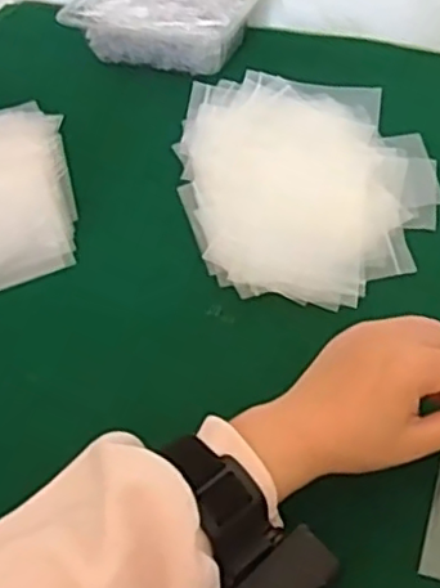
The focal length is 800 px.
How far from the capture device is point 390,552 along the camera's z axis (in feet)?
1.41

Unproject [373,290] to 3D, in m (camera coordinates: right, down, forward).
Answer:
(0.109, -0.003, 0.559)

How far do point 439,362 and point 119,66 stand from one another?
49.9cm

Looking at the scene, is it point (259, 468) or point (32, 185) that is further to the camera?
point (32, 185)

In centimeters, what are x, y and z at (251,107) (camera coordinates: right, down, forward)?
(2.7, -15.6, 67.0)

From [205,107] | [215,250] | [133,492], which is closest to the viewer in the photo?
[133,492]

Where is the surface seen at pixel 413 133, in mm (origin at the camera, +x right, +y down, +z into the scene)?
(163, -135, 664)

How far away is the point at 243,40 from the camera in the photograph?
2.605 feet

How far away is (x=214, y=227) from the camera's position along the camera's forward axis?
1.929ft

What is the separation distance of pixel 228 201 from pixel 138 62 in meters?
0.25

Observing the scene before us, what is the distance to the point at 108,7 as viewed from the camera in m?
0.78

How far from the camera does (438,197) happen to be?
24.38 inches

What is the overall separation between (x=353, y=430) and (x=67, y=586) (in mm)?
156

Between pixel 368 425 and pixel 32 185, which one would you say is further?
pixel 32 185

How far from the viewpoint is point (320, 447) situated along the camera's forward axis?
41.3 centimetres

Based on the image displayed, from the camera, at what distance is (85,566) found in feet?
1.22

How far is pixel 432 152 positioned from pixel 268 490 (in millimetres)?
360

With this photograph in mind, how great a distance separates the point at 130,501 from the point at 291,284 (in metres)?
0.23

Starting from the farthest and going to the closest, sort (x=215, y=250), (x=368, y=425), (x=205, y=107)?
(x=205, y=107)
(x=215, y=250)
(x=368, y=425)

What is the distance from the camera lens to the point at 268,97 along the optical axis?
67.6 cm

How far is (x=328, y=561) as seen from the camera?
15.46 inches

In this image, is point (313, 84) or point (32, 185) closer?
point (32, 185)

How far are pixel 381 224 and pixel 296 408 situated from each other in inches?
8.49
